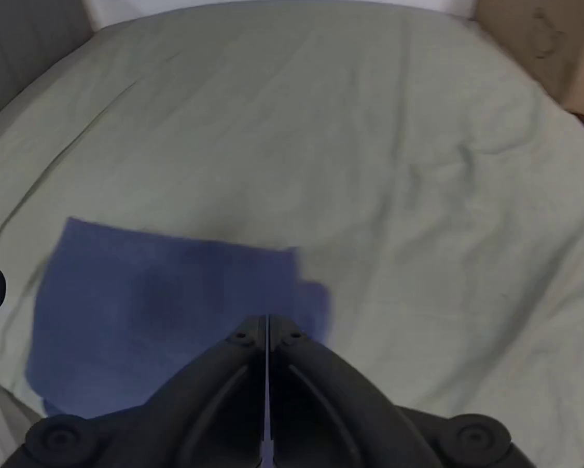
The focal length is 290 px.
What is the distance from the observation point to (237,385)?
0.076 meters

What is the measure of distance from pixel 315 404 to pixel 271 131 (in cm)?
34.1

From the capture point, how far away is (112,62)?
558mm

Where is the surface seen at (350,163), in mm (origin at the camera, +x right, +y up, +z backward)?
(68, 78, -324)

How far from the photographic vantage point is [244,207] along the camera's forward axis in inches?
11.57

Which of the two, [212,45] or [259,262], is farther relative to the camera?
[212,45]

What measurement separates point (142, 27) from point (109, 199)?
810 mm

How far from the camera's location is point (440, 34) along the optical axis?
0.594m

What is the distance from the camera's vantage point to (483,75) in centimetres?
46.4

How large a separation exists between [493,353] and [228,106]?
0.438m

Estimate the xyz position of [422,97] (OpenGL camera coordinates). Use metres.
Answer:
(0.212, 0.207, -0.404)

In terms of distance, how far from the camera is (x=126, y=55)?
572mm

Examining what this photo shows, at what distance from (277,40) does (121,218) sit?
1.640ft

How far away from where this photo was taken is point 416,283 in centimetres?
24.5

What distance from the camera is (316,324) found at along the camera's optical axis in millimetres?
228

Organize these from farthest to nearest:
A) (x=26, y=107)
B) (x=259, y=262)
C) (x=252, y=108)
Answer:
(x=26, y=107) > (x=252, y=108) > (x=259, y=262)

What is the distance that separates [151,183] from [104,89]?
13.81 inches

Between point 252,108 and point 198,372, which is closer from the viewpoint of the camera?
point 198,372

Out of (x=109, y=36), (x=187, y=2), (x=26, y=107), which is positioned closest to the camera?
(x=26, y=107)

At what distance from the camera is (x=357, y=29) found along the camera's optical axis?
1.894ft

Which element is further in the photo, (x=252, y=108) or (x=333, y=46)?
(x=333, y=46)

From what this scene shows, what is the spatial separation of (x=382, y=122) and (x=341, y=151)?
3.50 inches

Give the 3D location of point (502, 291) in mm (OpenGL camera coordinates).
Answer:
(200, -60, -234)
